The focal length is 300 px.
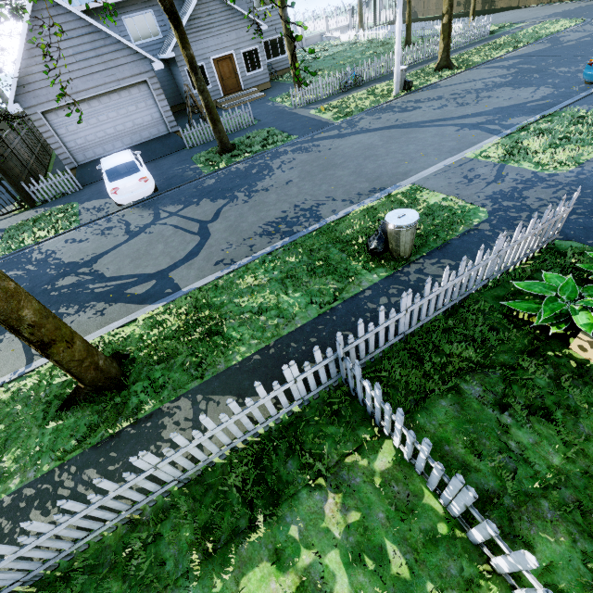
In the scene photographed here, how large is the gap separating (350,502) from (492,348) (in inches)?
123

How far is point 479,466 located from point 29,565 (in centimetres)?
549

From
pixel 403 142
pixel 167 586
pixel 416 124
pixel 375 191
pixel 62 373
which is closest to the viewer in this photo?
pixel 167 586

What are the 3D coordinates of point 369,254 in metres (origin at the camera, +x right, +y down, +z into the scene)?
(1.68, -0.98, 6.87)

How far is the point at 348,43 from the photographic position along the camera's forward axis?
1163 inches

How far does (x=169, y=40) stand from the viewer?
1878cm

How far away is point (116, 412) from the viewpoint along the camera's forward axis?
17.1 feet

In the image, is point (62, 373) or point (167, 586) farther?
point (62, 373)

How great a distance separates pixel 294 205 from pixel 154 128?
38.7 feet

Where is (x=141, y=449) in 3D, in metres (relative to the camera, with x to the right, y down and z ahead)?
(-2.44, 2.41, 4.67)

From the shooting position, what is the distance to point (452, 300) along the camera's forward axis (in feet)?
17.1

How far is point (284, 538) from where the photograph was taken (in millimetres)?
3471

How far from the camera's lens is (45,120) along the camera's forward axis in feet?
45.2

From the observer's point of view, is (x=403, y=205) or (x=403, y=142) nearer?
(x=403, y=205)

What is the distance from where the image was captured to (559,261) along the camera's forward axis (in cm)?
566

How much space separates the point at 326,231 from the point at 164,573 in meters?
7.18

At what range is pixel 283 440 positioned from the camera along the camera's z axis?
4316mm

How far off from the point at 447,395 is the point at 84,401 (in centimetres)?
633

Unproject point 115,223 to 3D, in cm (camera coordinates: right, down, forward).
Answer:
(-680, -273, 1112)

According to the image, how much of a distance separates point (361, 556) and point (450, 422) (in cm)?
194

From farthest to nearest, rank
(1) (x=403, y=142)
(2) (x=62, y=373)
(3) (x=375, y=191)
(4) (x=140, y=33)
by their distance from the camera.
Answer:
(4) (x=140, y=33) → (1) (x=403, y=142) → (3) (x=375, y=191) → (2) (x=62, y=373)

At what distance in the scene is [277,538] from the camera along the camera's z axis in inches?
137

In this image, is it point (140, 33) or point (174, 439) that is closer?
point (174, 439)
